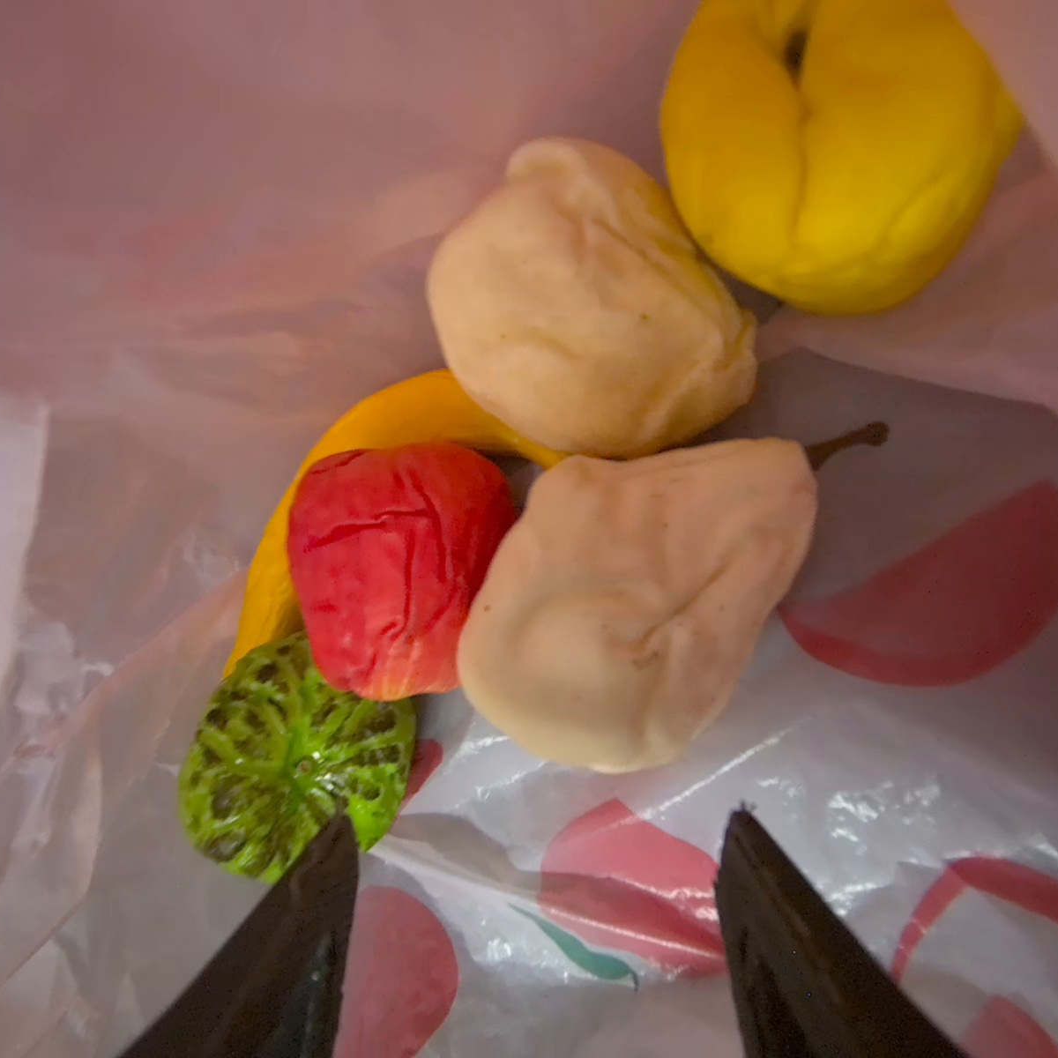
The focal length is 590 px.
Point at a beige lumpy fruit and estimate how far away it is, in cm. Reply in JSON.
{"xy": [651, 553], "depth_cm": 12.5}
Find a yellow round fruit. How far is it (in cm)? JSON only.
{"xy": [838, 112], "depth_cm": 11.6}
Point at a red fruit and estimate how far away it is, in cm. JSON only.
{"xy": [398, 516], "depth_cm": 15.4}
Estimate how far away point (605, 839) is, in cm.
17.5
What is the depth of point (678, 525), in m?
0.125
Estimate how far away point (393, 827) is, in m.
0.218
